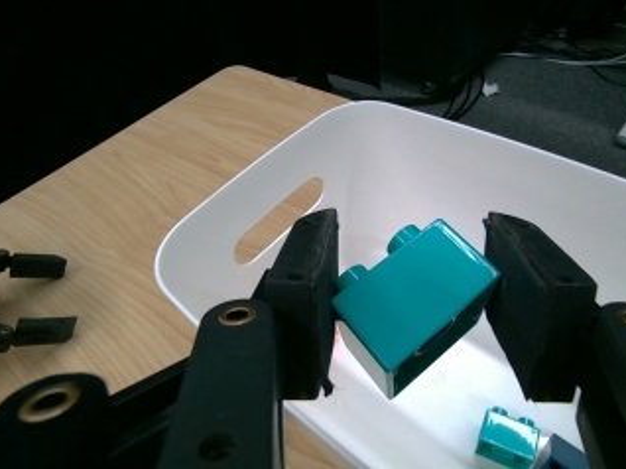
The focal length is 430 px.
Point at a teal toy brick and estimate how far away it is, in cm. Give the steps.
Location: (508, 436)
Edges: (480, 429), (536, 448)
Apparent span = √((536 − 480)² + (448 − 429)²) = 59 px
Physical span ≈ 3.2 cm
Depth = focal length × physical span ÷ apparent span = 430 × 3.2 ÷ 59 = 23.3 cm
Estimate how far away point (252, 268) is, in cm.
28.4
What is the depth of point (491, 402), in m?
0.293
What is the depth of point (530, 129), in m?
1.598
